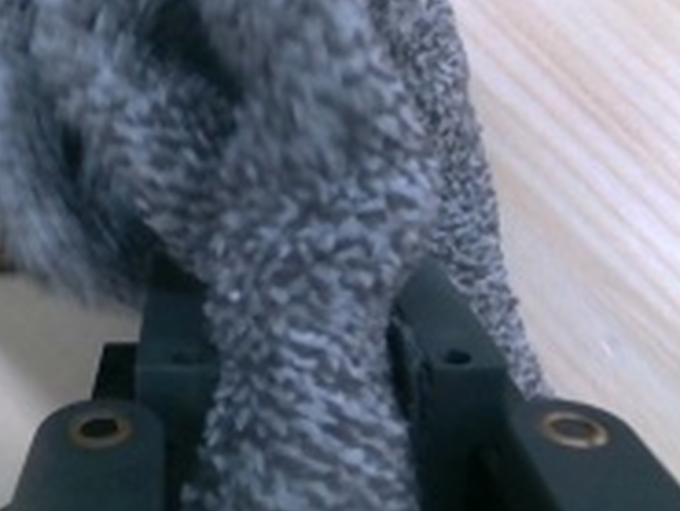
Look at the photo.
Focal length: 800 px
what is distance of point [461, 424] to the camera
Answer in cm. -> Depth: 7.9 cm.
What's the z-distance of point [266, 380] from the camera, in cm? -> About 7.5 cm.
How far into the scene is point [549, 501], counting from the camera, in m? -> Around 0.065 m.
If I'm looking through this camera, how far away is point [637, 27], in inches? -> Depth: 7.0 in.
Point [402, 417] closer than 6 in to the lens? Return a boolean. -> True
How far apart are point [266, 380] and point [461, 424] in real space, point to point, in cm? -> Straight line: 1.9 cm.
